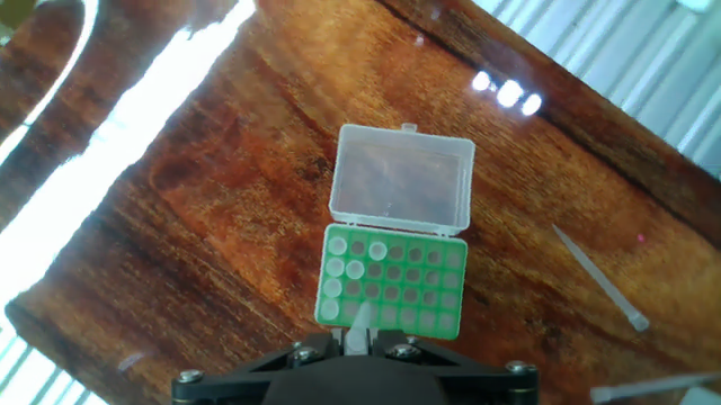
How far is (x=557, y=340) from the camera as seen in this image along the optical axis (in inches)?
22.64

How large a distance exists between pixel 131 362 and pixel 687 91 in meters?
0.700

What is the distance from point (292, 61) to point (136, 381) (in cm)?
39.9

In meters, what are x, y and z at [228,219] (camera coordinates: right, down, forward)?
(-0.153, 0.025, 0.574)

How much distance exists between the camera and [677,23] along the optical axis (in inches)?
23.05

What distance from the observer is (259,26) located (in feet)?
1.892

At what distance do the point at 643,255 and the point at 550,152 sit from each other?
6.18 inches

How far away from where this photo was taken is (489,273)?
57.6 cm

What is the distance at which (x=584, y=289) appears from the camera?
1.890 ft

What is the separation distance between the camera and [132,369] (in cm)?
57.1

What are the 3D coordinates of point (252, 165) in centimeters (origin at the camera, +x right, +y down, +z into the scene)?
(-12.6, -3.6, 57.5)

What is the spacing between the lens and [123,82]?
574mm

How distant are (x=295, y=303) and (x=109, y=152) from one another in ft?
0.880

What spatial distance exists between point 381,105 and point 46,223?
1.303 feet

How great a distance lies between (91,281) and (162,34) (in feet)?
0.947

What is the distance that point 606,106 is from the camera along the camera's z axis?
22.84 inches

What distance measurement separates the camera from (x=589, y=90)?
0.580 m

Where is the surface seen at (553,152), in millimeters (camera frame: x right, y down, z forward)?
(215, -52, 579)
